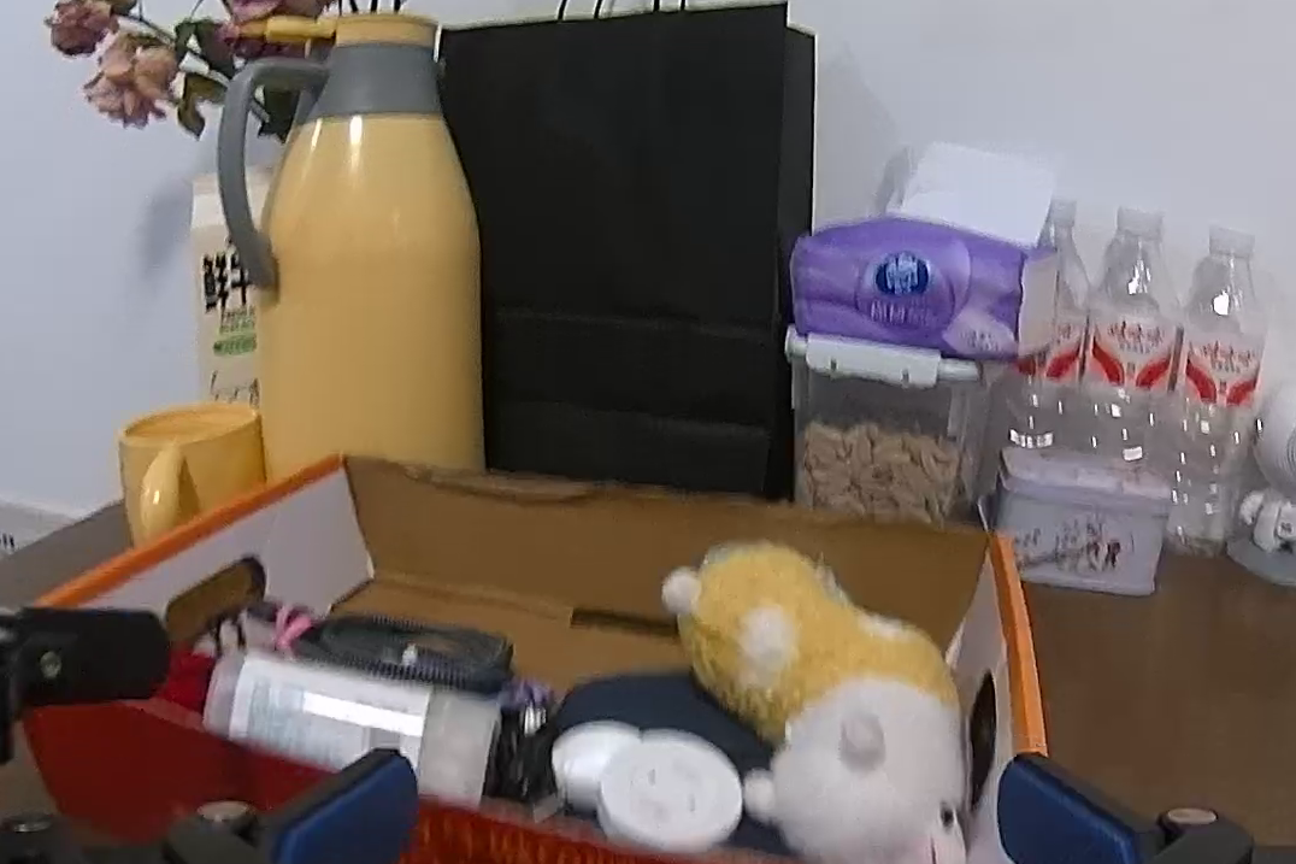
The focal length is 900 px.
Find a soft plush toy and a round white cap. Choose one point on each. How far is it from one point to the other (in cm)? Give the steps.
Soft plush toy: at (865, 783), depth ≈ 22.3 cm
Round white cap: at (671, 794), depth ≈ 24.0 cm
Offset in the image plane ≈ 5.1 cm
Depth offset = 24.0 - 22.3 = 1.7 cm
Total distance = √(offset in the image plane² + depth offset²) = √(5.1² + 1.7²) = 5.4 cm
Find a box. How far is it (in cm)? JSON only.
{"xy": [1079, 522], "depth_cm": 48.5}
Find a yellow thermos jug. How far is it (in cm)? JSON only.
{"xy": [363, 262], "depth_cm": 43.3}
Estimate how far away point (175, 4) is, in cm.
66.2
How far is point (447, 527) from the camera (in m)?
0.430
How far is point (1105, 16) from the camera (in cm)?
48.9
